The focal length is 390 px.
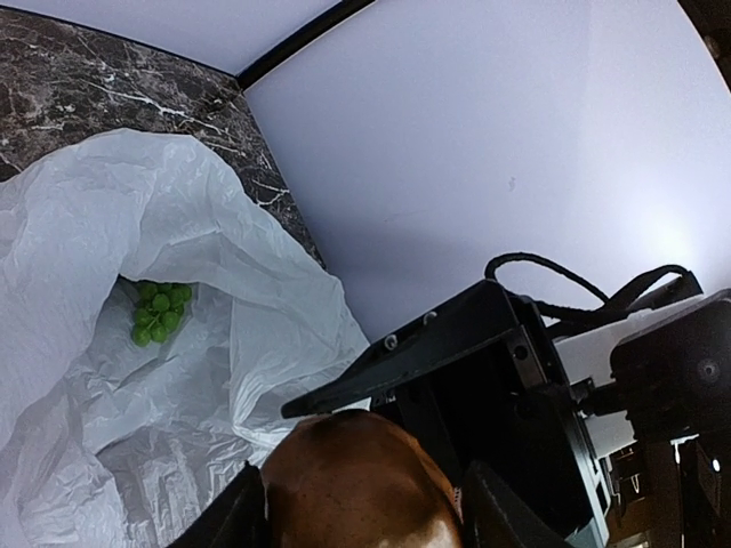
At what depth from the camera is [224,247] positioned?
0.901 feet

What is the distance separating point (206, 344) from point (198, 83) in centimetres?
49.8

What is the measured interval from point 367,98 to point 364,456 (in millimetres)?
788

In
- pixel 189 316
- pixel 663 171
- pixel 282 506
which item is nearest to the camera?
pixel 282 506

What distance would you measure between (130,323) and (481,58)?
2.432 feet

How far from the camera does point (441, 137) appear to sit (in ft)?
2.368

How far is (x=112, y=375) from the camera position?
11.57 inches

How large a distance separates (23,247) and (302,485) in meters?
0.153

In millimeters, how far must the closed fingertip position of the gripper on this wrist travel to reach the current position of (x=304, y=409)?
25

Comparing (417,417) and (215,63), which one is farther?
(215,63)

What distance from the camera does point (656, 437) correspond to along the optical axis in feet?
0.296

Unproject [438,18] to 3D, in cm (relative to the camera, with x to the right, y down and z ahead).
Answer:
(17.0, -52.7, 67.4)

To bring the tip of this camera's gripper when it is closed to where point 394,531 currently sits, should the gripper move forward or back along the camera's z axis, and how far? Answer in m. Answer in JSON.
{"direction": "back", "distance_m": 0.026}

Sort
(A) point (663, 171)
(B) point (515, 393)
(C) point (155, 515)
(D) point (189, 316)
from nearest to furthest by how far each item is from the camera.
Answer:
(B) point (515, 393) → (C) point (155, 515) → (D) point (189, 316) → (A) point (663, 171)

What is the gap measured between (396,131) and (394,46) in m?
0.191

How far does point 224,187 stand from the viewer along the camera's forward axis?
258 millimetres

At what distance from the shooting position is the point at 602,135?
0.610 m

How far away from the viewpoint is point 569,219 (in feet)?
2.176

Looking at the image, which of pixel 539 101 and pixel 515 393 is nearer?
pixel 515 393

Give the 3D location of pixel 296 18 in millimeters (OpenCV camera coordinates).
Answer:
(-126, -548, 708)

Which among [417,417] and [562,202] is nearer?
[417,417]

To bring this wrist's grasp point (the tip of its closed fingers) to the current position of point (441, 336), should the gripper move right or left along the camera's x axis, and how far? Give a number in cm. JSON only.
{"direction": "right", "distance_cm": 2.3}

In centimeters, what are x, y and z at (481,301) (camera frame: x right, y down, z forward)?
(4.1, 0.9, 12.4)

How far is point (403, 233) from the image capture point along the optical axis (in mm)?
780

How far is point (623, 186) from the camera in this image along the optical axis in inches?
24.12

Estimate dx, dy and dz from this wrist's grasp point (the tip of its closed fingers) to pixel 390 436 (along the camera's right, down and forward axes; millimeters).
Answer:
(6, -14, 0)

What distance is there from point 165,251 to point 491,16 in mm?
761
